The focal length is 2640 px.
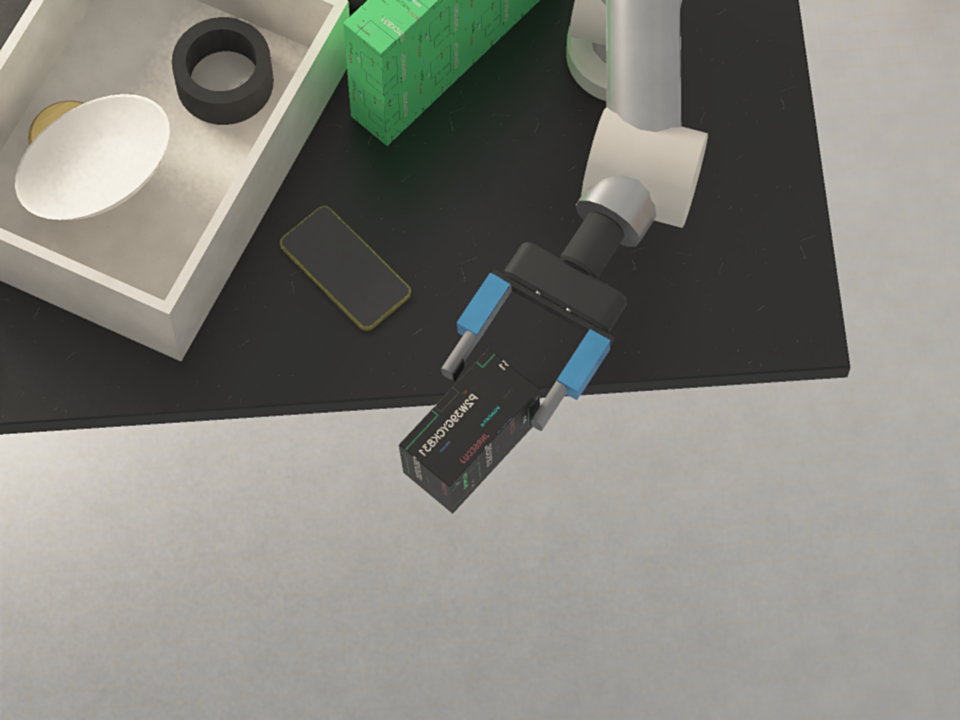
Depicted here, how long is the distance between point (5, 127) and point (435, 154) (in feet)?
1.51

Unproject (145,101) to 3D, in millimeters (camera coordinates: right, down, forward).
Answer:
(-351, -271, 2774)

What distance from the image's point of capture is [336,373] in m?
2.75

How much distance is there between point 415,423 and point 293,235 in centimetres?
86.3

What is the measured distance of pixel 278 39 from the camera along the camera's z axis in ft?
9.51

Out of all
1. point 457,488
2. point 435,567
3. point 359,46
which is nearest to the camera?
point 457,488

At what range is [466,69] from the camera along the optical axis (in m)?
2.88

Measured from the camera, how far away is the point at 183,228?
2806 millimetres

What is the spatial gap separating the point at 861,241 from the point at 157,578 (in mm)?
1092

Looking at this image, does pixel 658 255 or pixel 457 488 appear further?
pixel 658 255

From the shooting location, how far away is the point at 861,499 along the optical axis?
358.5cm

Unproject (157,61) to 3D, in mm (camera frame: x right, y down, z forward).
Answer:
(-352, -326, 2886)

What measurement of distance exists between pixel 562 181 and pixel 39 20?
58.0 cm

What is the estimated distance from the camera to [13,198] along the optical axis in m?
2.82

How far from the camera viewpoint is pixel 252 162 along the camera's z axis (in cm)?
270.6

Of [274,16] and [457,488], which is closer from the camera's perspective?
[457,488]

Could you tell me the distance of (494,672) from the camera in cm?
348.8
